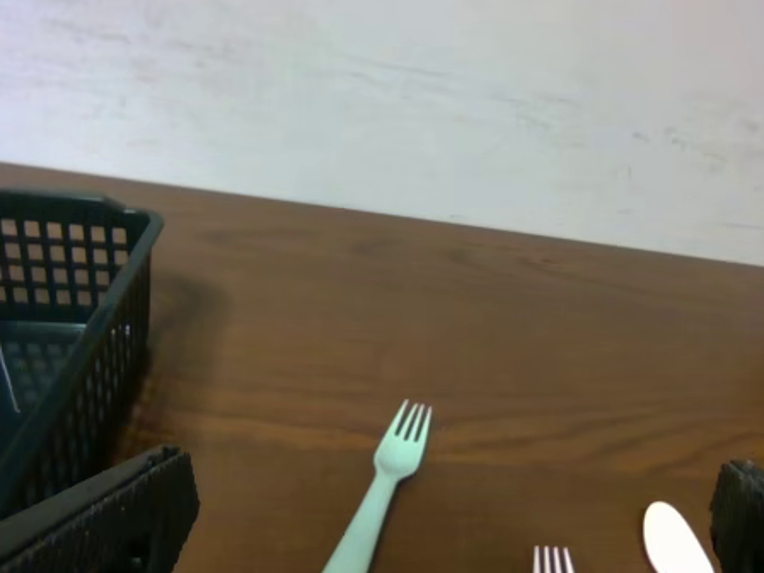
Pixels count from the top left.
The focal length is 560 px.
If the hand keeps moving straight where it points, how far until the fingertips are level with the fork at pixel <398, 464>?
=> 17.4 centimeters.
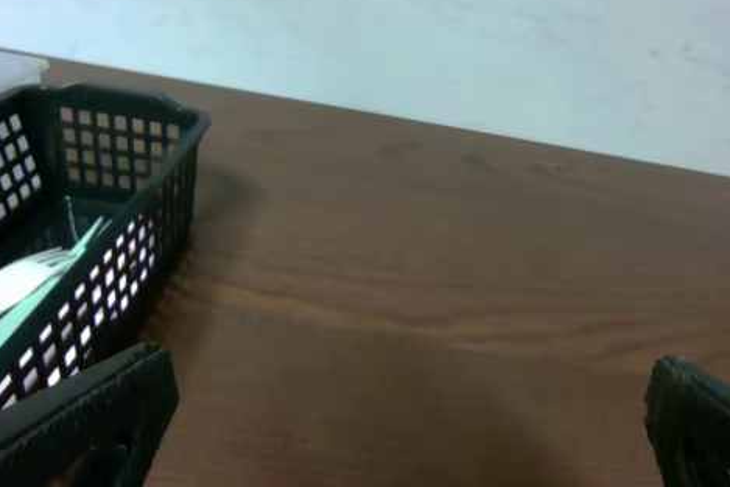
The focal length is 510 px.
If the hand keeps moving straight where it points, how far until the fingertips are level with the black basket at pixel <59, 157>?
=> 26.1 centimeters.
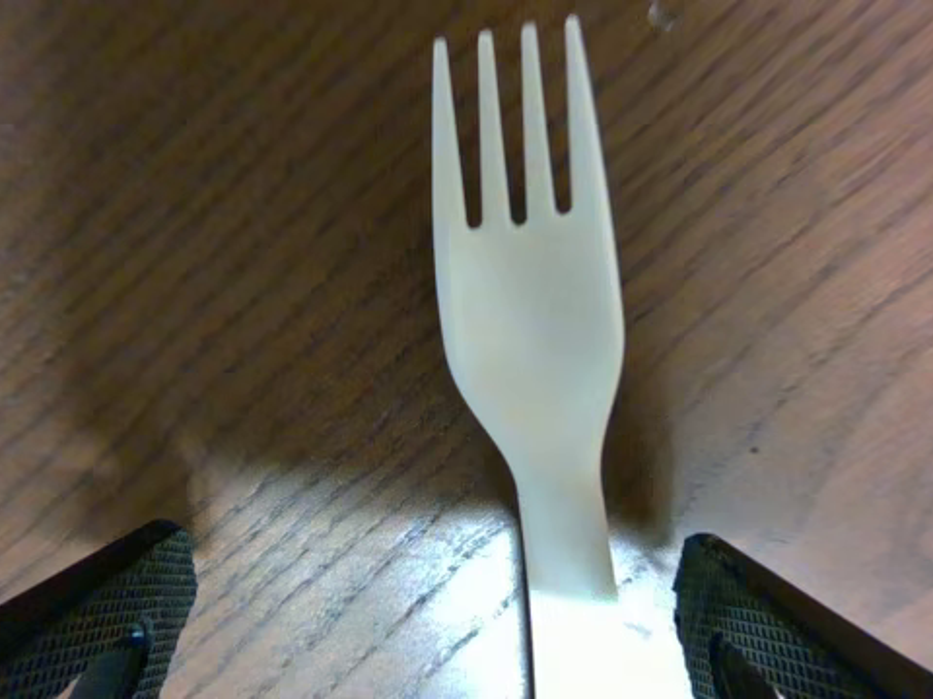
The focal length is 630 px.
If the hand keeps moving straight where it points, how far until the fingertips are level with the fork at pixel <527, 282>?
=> 1.4 centimeters.
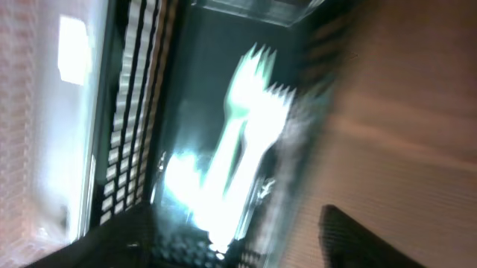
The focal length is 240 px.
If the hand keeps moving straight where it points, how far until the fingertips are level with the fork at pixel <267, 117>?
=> 14.1 centimeters.
